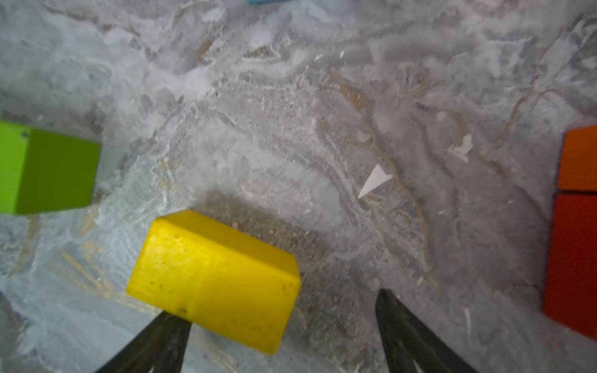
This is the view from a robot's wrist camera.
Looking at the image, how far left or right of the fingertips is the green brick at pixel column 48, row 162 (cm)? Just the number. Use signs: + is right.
-9.1
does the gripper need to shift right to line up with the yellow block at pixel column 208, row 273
No
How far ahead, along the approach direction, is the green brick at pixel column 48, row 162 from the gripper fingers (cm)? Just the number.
1.1
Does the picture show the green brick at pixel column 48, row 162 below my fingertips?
No
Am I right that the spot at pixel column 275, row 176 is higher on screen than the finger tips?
Yes
